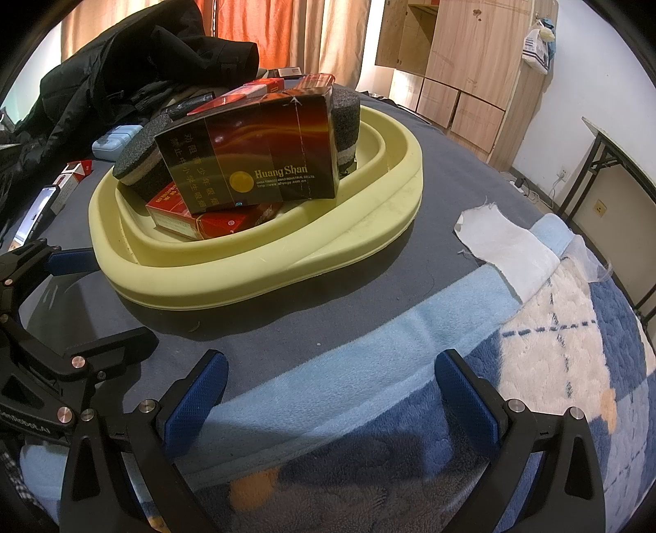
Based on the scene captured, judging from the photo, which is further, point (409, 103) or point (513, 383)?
point (409, 103)

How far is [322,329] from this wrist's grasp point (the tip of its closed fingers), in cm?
1.2

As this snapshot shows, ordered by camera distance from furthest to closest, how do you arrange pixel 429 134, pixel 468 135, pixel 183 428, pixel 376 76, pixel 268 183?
1. pixel 376 76
2. pixel 468 135
3. pixel 429 134
4. pixel 268 183
5. pixel 183 428

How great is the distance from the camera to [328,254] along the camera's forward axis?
11.4 cm

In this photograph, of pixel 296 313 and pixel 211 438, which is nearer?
pixel 211 438

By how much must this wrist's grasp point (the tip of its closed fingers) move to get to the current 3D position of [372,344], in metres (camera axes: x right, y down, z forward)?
(0.019, -0.004, -0.007)

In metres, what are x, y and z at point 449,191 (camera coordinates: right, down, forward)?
(0.116, -0.087, 0.219)

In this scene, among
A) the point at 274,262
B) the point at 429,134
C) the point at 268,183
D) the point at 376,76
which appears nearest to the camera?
the point at 274,262

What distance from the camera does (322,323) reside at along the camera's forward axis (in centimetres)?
13.6

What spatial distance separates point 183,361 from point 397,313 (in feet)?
0.410

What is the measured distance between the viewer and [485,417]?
0.072m

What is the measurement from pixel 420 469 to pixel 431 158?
11.78 inches

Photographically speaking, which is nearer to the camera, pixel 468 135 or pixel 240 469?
pixel 240 469

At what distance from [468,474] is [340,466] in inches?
2.58

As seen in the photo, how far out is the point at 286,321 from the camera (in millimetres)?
135

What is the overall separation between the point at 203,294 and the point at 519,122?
1.954 meters

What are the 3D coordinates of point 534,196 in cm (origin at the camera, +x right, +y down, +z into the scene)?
(140.2, -57.7, 125.6)

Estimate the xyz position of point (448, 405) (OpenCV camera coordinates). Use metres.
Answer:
(0.058, 0.062, 0.104)

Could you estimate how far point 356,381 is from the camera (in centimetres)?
10.9

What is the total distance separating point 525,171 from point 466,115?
62.8 centimetres

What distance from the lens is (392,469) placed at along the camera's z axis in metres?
0.090

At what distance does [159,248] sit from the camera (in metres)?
0.119

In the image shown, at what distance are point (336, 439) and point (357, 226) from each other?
4.01 inches

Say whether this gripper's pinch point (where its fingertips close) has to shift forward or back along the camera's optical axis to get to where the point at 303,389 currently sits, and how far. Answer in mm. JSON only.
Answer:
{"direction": "back", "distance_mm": 23}

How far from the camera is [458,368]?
99 millimetres

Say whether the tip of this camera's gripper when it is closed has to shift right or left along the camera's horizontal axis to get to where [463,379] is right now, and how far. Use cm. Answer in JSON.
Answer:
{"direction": "right", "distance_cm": 5.6}

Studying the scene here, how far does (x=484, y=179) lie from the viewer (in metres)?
0.244
